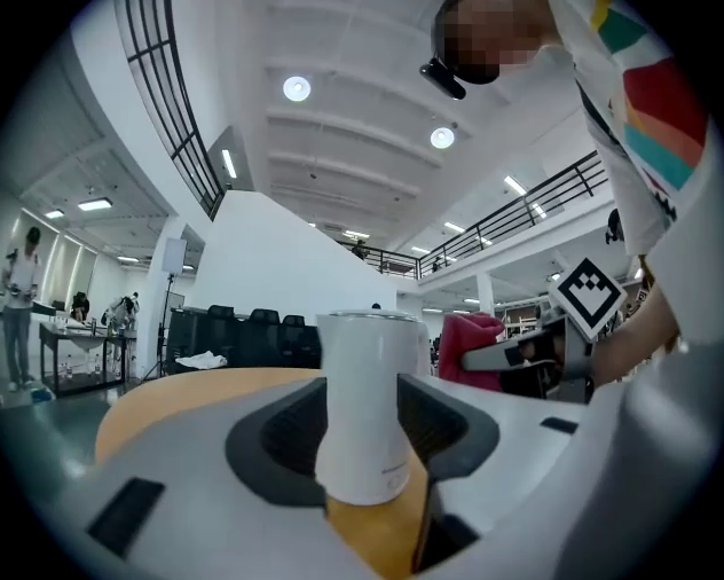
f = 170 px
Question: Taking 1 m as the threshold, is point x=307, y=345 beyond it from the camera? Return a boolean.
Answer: True

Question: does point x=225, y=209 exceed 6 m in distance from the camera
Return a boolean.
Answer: False

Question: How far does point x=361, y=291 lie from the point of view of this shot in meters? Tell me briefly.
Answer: Point x=361, y=291 appears at a camera distance of 3.66 m.

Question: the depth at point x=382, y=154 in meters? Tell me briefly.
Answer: The scene depth at point x=382, y=154 is 4.78 m.

